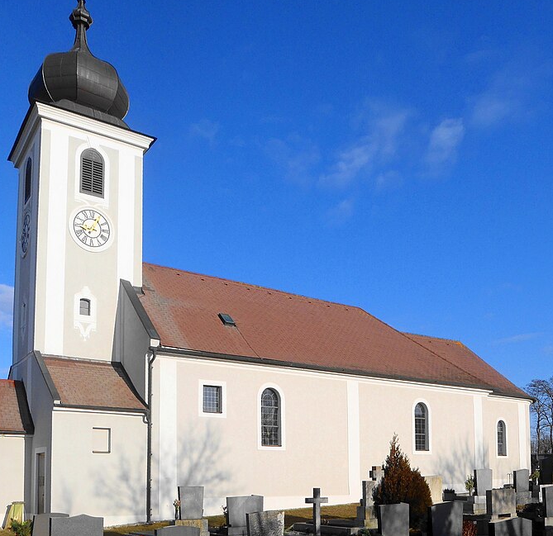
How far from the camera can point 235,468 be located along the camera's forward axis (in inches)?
942

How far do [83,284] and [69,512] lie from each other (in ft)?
24.4

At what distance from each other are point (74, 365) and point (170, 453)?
4.09 m

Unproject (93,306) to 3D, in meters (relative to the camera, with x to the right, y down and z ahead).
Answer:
(-6.08, 1.29, 24.46)

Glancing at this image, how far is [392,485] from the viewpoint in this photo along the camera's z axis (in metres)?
18.4

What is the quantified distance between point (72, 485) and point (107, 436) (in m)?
1.69

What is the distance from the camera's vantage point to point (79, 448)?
20.8 metres

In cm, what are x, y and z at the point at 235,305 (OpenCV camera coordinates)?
(-155, 145, 2832)

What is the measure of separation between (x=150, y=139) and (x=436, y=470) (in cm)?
1718

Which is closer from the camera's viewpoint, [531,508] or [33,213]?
[531,508]

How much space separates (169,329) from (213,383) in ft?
7.43

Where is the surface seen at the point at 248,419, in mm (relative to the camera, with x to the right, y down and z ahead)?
(-939, 5040, 24659)

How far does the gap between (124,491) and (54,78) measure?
14081 millimetres

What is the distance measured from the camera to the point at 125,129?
26.1 m

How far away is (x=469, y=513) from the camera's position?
20.5m

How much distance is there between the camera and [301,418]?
26.1 meters

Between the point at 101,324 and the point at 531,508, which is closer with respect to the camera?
the point at 531,508

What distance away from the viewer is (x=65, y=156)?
24737 millimetres

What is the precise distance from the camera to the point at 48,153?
80.0 feet

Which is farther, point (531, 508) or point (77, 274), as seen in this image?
point (77, 274)

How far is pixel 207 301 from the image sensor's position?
27.5 meters
